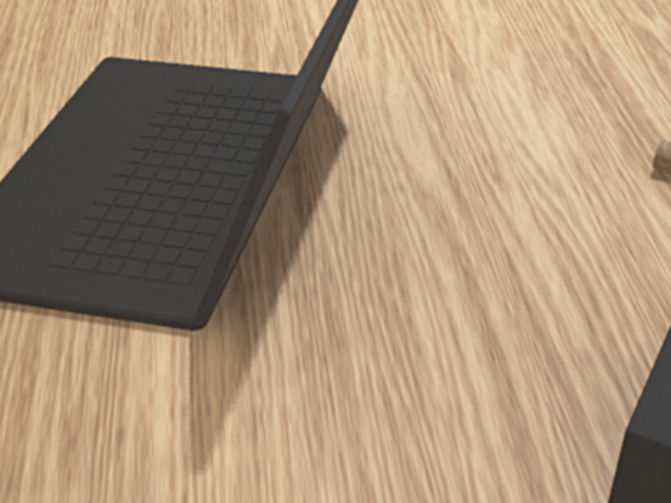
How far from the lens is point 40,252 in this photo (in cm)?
73.3

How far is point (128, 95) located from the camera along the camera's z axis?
89.5 centimetres

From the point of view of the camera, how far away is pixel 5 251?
0.736 meters

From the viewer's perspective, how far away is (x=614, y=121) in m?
0.848

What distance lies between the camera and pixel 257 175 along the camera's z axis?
0.565 metres

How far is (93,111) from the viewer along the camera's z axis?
0.877m

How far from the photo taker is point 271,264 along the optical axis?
728 mm
